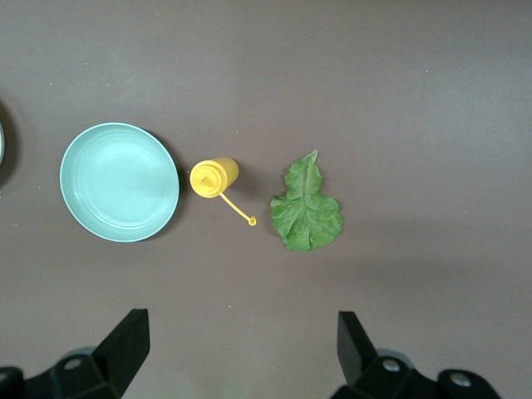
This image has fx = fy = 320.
Query: Work out the vector from the gripper's fingertips to the green lettuce leaf, giving x, y, z in m along the camera axes x right, y down, z forward.
Result: (0.078, -0.030, 0.381)
Query: Write the position of the yellow squeeze bottle relative to the camera as x, y, z, in m, using the axes x right, y down, z forward.
Result: (-0.067, -0.032, 0.392)
